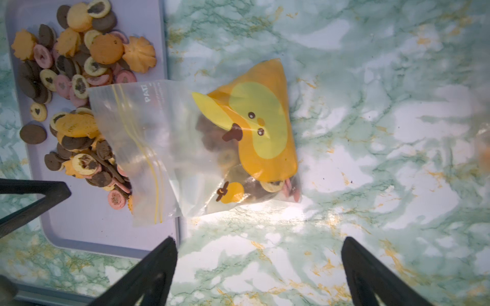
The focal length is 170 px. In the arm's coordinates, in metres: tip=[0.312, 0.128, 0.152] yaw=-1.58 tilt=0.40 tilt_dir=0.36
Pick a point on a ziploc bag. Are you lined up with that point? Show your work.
Ziploc bag: at (213, 142)
Spot straight below the gripper: (268, 189)
Error right in the picture ≈ -0.058 m
Error up in the picture ≈ 0.048 m
Picture right, in the arm's axes = (cos(yaw), sin(yaw)) = (cos(-1.58), sin(-1.58)) = (-0.009, -1.000)
Picture up, in the arm's axes = (-sin(yaw), cos(yaw)) = (1.000, -0.009)
Move = error right · picture right + error up · picture up = -0.058 · (-0.009, -1.000) + 0.048 · (1.000, -0.009) = (0.049, 0.058) m
Target = tip + move = (0.312, 0.128) + (0.049, 0.058) = (0.361, 0.186) m
Length of the move = √(0.049² + 0.058²) = 0.076 m
Lined up (within 0.02 m)? 0.076 ≥ 0.02, so no
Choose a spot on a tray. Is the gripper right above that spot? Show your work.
Tray: at (82, 224)
Spot straight below the gripper: (268, 189)
Error right in the picture ≈ -0.329 m
Error up in the picture ≈ -0.094 m
Picture right, in the arm's axes = (cos(yaw), sin(yaw)) = (cos(-1.58), sin(-1.58)) = (-0.009, -1.000)
Picture up, in the arm's axes = (-sin(yaw), cos(yaw)) = (1.000, -0.009)
Move = error right · picture right + error up · picture up = -0.329 · (-0.009, -1.000) + (-0.094) · (1.000, -0.009) = (-0.091, 0.330) m
Target = tip + move = (0.312, 0.128) + (-0.091, 0.330) = (0.221, 0.458) m
Length of the move = √((-0.091)² + 0.330²) = 0.342 m
Lined up (within 0.02 m)? 0.342 ≥ 0.02, so no
